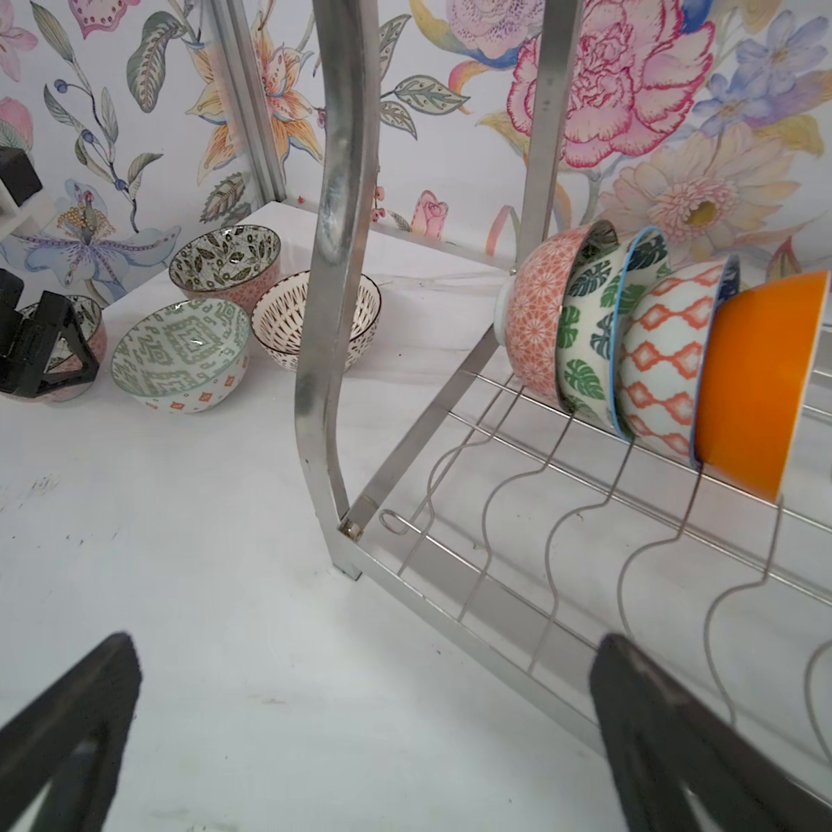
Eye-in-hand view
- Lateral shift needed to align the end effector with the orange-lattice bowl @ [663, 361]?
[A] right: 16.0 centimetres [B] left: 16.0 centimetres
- A
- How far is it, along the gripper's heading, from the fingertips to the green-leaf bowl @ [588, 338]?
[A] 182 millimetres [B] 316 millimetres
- A
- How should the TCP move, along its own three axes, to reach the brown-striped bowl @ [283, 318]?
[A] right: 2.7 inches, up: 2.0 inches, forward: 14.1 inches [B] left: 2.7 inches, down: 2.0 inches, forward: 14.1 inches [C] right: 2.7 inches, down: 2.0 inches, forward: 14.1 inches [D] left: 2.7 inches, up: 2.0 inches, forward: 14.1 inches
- B
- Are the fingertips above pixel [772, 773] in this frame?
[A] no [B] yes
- B
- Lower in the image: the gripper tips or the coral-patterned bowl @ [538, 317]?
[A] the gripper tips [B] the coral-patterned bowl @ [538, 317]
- A
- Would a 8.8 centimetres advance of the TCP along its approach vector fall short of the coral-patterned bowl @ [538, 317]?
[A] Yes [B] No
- A
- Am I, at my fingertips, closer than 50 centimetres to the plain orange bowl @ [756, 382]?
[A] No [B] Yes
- B
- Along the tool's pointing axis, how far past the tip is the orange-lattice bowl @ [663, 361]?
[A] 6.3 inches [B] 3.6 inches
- A
